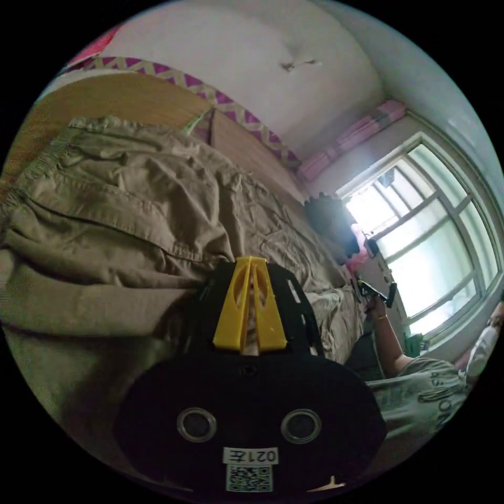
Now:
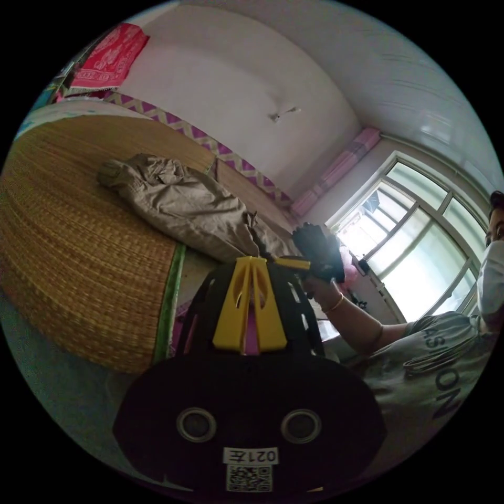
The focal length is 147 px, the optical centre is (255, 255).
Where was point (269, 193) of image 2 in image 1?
[275, 151]
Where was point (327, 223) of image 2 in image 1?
[338, 192]
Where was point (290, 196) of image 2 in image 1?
[298, 156]
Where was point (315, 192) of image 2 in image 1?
[328, 156]
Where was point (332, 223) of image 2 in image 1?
[344, 192]
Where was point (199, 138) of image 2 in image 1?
[193, 87]
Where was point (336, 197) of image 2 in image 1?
[351, 165]
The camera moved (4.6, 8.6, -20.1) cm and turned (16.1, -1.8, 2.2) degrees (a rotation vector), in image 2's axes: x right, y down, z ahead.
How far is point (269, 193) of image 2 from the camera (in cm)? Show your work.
In image 1: (275, 151)
Lens distortion: too large to triangulate
Depth ≈ 209.1 cm
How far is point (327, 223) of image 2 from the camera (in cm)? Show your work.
In image 1: (338, 192)
Lens distortion: too large to triangulate
Depth ≈ 179.2 cm
